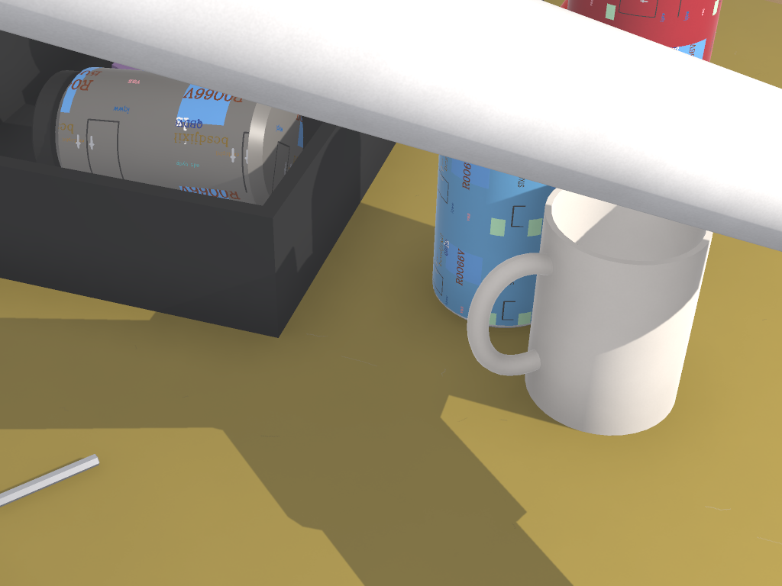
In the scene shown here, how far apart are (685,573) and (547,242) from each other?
15.4 centimetres

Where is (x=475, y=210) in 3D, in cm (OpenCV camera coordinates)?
(4.2, -4.1, 58.4)

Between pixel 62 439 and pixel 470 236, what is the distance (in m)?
0.220

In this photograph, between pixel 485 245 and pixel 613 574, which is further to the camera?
pixel 485 245

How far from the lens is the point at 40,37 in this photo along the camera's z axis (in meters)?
0.293

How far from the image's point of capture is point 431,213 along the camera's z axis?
714 millimetres

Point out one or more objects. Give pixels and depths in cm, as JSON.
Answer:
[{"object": "mug", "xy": [600, 313], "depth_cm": 52.4}]

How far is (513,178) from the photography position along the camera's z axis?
56.7 centimetres

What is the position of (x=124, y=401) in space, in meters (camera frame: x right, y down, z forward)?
(-0.129, 0.053, 0.577)

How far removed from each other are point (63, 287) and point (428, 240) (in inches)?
8.13

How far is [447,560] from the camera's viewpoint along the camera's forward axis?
1.651ft

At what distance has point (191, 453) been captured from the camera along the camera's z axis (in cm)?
55.0

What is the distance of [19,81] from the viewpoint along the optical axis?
79.2 centimetres

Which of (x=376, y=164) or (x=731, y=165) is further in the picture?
(x=376, y=164)

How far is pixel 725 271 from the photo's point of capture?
673 mm

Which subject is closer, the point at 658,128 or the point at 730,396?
the point at 658,128

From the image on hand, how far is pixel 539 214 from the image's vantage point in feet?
1.907

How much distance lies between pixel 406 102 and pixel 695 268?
23.8cm
